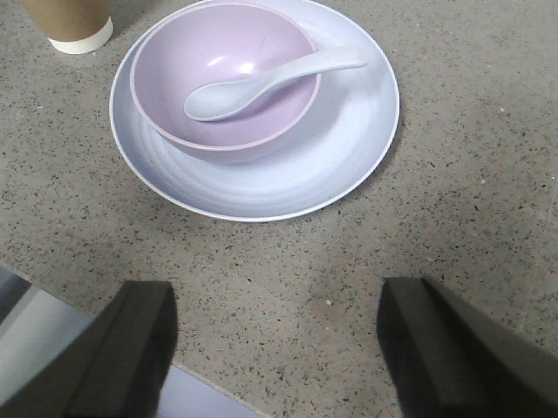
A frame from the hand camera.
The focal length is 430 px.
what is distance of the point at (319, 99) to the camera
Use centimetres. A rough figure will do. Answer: 37 cm.
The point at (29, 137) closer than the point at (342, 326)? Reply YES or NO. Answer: NO.
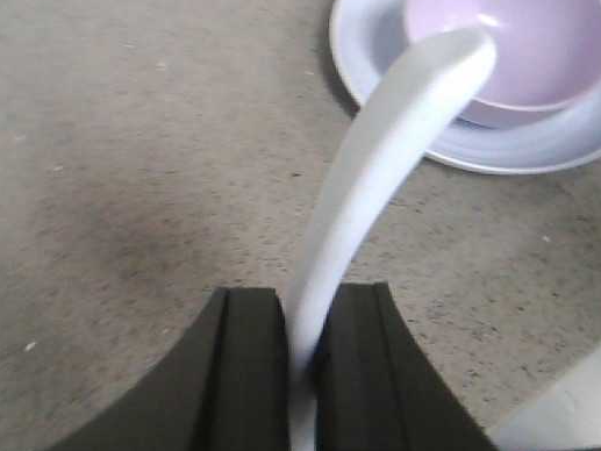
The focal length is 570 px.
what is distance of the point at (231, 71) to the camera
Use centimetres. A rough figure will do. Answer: 42 cm.
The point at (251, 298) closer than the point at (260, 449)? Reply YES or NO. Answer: NO.
